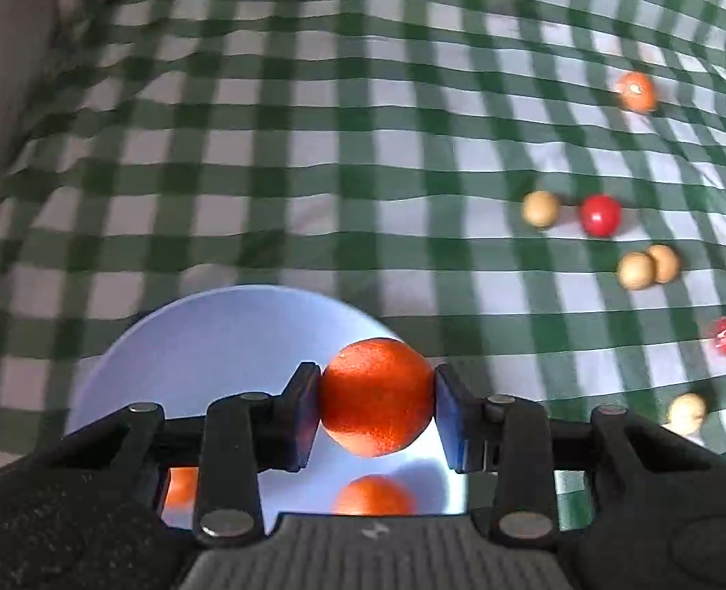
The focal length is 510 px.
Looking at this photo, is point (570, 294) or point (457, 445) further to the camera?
point (570, 294)

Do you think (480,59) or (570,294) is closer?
(570,294)

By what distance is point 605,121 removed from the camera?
39.8cm

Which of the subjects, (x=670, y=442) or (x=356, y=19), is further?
(x=356, y=19)

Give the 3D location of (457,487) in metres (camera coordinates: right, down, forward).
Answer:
(0.046, 0.096, 0.236)

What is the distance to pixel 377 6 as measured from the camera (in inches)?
16.40

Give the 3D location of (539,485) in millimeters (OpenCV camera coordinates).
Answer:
(27, 30, 71)

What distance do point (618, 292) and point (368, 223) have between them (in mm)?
183

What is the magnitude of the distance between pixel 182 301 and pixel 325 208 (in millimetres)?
116

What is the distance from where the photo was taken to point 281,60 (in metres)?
0.38

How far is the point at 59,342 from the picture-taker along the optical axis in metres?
0.26

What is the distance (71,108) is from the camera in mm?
329

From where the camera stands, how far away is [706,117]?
1.416 feet

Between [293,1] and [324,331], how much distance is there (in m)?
0.33

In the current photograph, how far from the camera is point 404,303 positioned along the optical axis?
0.30 m

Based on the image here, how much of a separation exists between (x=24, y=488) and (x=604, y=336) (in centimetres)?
32.8

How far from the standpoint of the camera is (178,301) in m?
0.26

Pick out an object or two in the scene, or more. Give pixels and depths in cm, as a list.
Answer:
- green checked cloth (394, 71): 38.7 cm
- red fruit (600, 214): 33.3 cm
- pale blue plate (217, 344): 26.5 cm
- orange fruit (377, 396): 12.8 cm
